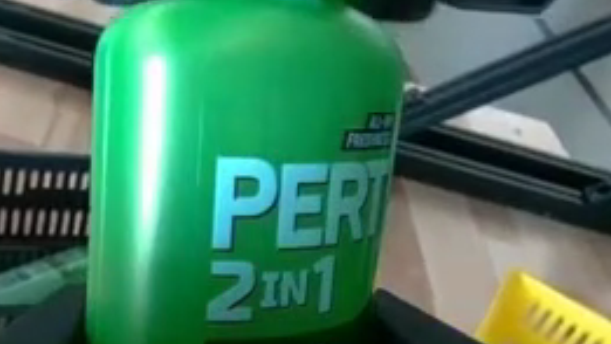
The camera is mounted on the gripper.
- For point (511, 260) and point (324, 183), whose distance to the camera is larger?
= point (511, 260)
- does point (195, 54) sit further than 5 cm away from the lens
= Yes
- How far is point (76, 59) to point (125, 186), in centimetres?
= 50.9
